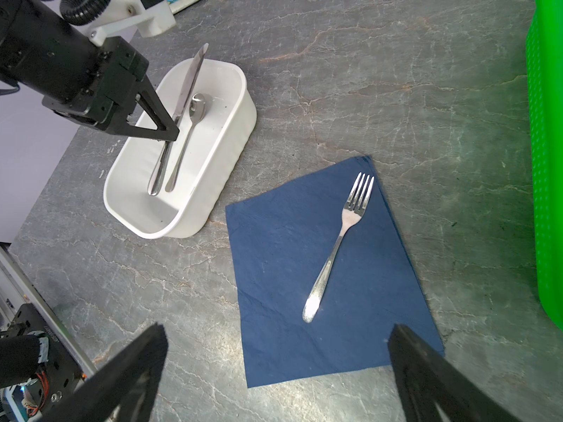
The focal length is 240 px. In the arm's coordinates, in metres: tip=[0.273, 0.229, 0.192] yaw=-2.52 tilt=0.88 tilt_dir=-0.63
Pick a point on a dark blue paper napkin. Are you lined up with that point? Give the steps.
Dark blue paper napkin: pixel (300, 263)
Spot straight below the gripper: (333, 311)
Error right in the image ≈ -0.034 m
Error up in the image ≈ 0.047 m
Image right, in the arm's axes = (cos(yaw), sin(yaw)) = (cos(-2.52), sin(-2.52)) = (-0.813, -0.582)
Image up, in the arm's axes = (-sin(yaw), cos(yaw)) = (0.582, -0.813)
Move = error right · image right + error up · image up = -0.034 · (-0.813, -0.582) + 0.047 · (0.582, -0.813) = (0.055, -0.018) m
Goal = tip + move = (0.273, 0.229) + (0.055, -0.018) = (0.328, 0.211) m
Distance to move = √(0.055² + (-0.018)²) = 0.058 m
Lined up (within 0.02 m)? 0.058 ≥ 0.02, so no
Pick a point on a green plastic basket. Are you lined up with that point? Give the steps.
Green plastic basket: pixel (556, 183)
Spot straight below the gripper: (333, 311)
Error right in the image ≈ 0.153 m
Error up in the image ≈ 0.073 m
Image right, in the arm's axes = (cos(yaw), sin(yaw)) = (cos(-2.52), sin(-2.52)) = (-0.813, -0.582)
Image up, in the arm's axes = (-sin(yaw), cos(yaw)) = (0.582, -0.813)
Move = error right · image right + error up · image up = 0.153 · (-0.813, -0.582) + 0.073 · (0.582, -0.813) = (-0.082, -0.148) m
Goal = tip + move = (0.273, 0.229) + (-0.082, -0.148) = (0.191, 0.081) m
Distance to move = √((-0.082)² + (-0.148)²) = 0.169 m
Lined up (within 0.02 m)? 0.169 ≥ 0.02, so no
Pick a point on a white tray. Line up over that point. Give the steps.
White tray: pixel (227, 146)
Spot straight below the gripper: (333, 311)
Error right in the image ≈ -0.115 m
Error up in the image ≈ 0.188 m
Image right, in the arm's axes = (cos(yaw), sin(yaw)) = (cos(-2.52), sin(-2.52)) = (-0.813, -0.582)
Image up, in the arm's axes = (-sin(yaw), cos(yaw)) = (0.582, -0.813)
Move = error right · image right + error up · image up = -0.115 · (-0.813, -0.582) + 0.188 · (0.582, -0.813) = (0.203, -0.086) m
Goal = tip + move = (0.273, 0.229) + (0.203, -0.086) = (0.476, 0.143) m
Distance to move = √(0.203² + (-0.086)²) = 0.220 m
Lined up to begin with (within 0.02 m)? 0.220 ≥ 0.02, so no
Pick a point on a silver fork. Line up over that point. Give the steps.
Silver fork: pixel (337, 248)
Spot straight below the gripper: (333, 311)
Error right in the image ≈ 0.010 m
Error up in the image ≈ 0.060 m
Image right, in the arm's axes = (cos(yaw), sin(yaw)) = (cos(-2.52), sin(-2.52)) = (-0.813, -0.582)
Image up, in the arm's axes = (-sin(yaw), cos(yaw)) = (0.582, -0.813)
Move = error right · image right + error up · image up = 0.010 · (-0.813, -0.582) + 0.060 · (0.582, -0.813) = (0.027, -0.055) m
Goal = tip + move = (0.273, 0.229) + (0.027, -0.055) = (0.300, 0.174) m
Distance to move = √(0.027² + (-0.055)²) = 0.061 m
Lined up to begin with (within 0.02 m)? 0.061 ≥ 0.02, so no
